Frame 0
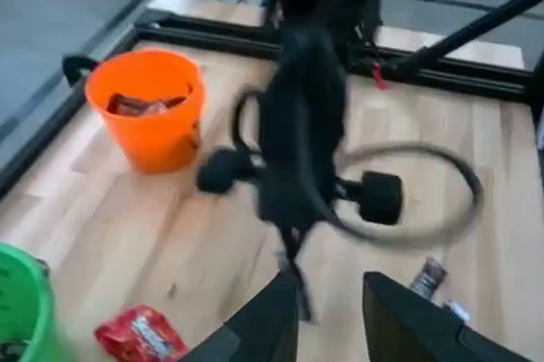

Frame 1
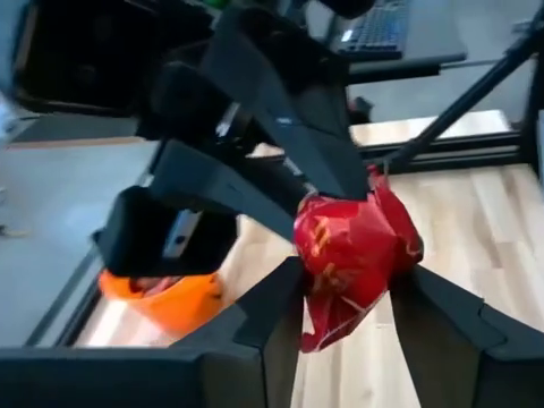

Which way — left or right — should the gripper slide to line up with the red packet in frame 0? Left
